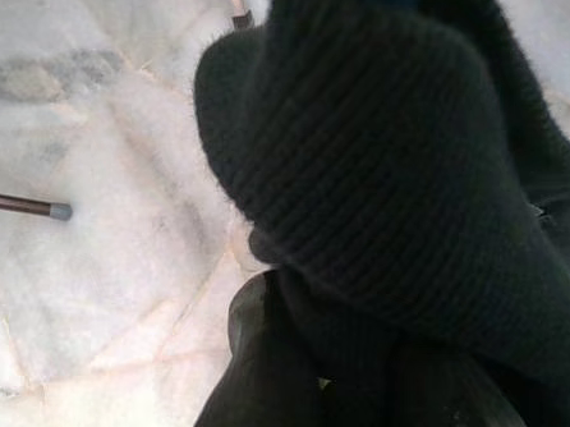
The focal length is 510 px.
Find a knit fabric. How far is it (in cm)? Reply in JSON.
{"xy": [359, 127], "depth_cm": 5.4}
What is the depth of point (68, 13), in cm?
80.1
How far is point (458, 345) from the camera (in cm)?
6.6
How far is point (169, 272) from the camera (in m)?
0.72
